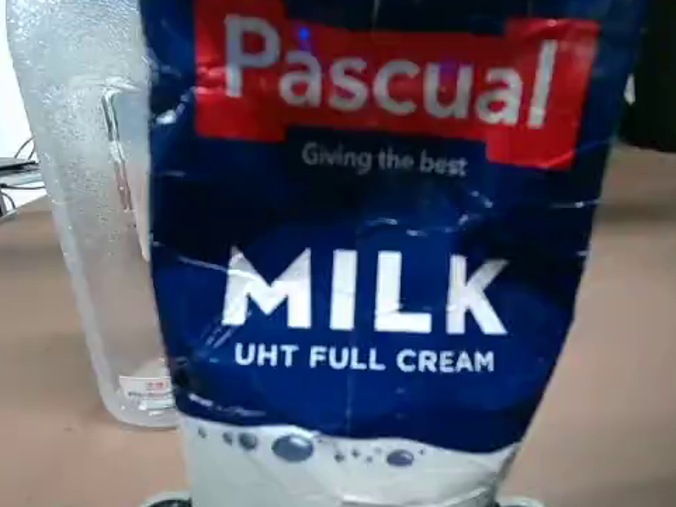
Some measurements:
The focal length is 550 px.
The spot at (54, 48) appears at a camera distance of 24.7 centimeters.
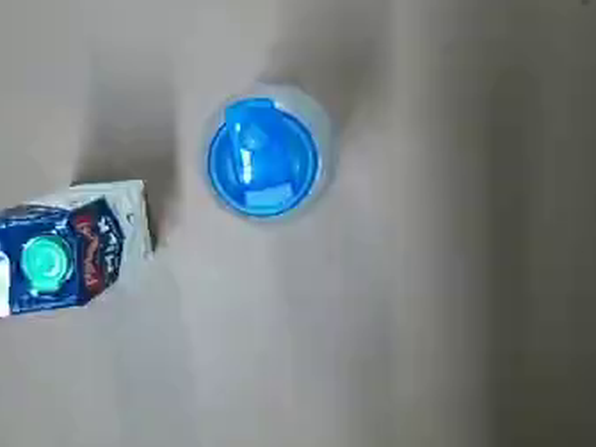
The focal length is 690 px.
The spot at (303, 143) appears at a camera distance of 38.4 centimeters.
